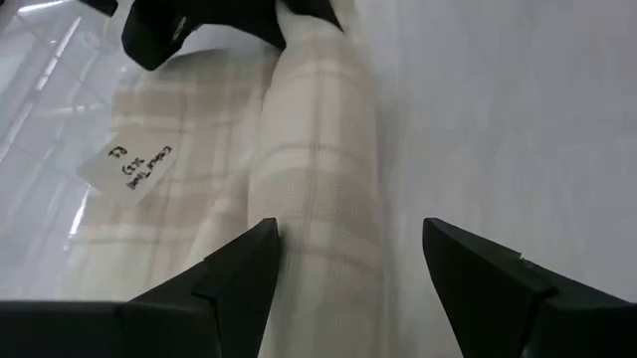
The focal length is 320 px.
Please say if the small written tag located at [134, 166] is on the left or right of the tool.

Left

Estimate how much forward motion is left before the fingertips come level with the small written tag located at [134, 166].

Around 4.0 inches

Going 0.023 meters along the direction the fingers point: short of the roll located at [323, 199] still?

No

